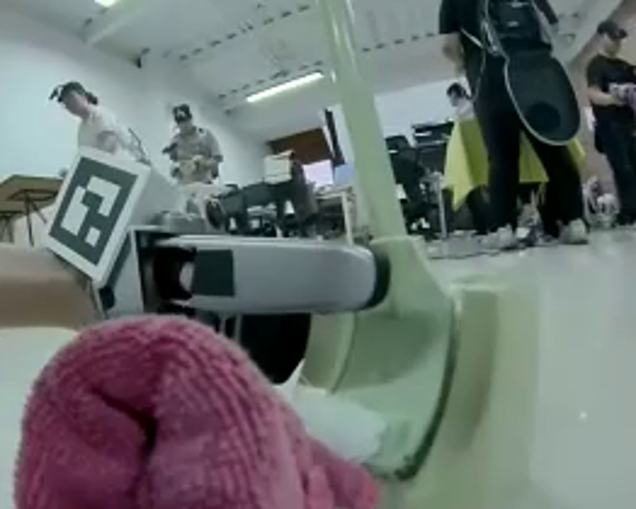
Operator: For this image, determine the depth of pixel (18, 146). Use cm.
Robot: 227.1 cm
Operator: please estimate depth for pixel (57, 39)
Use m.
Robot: 2.750 m
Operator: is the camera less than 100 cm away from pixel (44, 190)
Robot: No
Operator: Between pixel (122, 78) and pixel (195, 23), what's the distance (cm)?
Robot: 104.0 cm
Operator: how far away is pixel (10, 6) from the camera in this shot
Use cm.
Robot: 224.9 cm
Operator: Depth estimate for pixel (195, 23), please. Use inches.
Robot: 147.0 in
